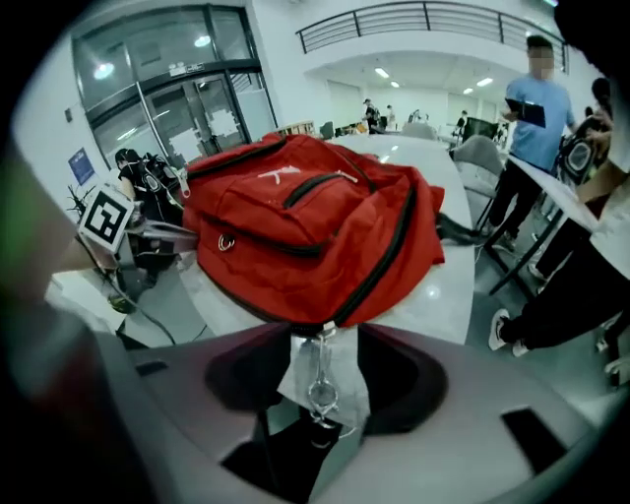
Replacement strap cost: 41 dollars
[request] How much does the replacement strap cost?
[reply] 41 dollars
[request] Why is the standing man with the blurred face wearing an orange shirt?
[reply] His shirt is actually light blue, not orange.
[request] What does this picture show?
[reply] A gripper's wide-angle view of a bag lying on a white table in a bright indoor space, with several people in the background.
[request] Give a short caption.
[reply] Bag on a table before a gripper
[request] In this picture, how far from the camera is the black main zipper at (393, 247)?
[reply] 146 millimetres
